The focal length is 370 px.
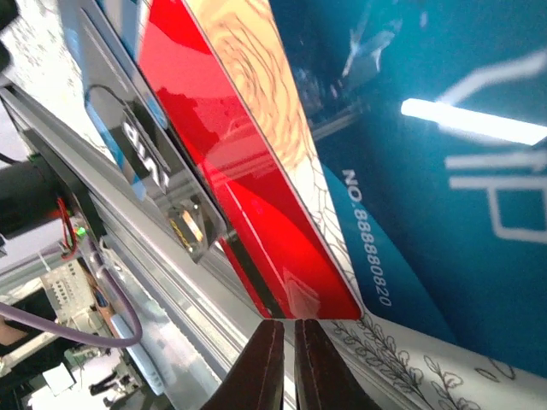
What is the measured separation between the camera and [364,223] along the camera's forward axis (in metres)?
0.063

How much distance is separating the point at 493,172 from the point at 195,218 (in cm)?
10.6

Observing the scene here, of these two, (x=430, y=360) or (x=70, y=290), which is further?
(x=70, y=290)

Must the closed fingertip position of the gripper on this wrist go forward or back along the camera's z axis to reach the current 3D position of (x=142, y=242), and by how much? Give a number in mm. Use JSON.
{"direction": "forward", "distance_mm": 114}

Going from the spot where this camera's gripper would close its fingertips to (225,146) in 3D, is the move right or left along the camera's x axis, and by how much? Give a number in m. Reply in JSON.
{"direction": "left", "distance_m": 0.017}

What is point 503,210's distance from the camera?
4.2 cm

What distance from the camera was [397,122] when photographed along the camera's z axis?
0.049 metres

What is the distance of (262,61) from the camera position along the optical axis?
6.5cm

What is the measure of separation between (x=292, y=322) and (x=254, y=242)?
0.026 metres

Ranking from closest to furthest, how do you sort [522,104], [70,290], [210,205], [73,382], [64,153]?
[522,104] < [210,205] < [64,153] < [70,290] < [73,382]

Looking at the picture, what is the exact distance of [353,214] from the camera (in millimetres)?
64

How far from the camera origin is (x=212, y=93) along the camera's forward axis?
0.084m

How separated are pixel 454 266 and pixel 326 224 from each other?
1.01 inches

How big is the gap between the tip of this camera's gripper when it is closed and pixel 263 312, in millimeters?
26

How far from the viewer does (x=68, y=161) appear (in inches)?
12.09

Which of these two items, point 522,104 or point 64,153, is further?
point 64,153

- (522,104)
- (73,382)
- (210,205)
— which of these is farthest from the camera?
(73,382)

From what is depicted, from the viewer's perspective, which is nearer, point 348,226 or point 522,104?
point 522,104

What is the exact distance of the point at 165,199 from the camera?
149 millimetres

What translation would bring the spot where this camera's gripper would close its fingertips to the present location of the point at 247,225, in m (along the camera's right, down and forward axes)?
(-0.012, -0.029, 0.005)

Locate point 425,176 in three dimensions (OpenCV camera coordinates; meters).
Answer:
(0.021, -0.004, 0.049)

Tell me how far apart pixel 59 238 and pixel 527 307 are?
74.9 cm

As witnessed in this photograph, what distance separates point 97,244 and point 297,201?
29.2 centimetres

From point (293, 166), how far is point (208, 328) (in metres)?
0.132

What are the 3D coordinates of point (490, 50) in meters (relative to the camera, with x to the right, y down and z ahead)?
(0.022, -0.016, 0.036)

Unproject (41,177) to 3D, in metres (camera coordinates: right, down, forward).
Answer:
(-0.212, -0.025, 0.341)

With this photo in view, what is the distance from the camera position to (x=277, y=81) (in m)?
0.064
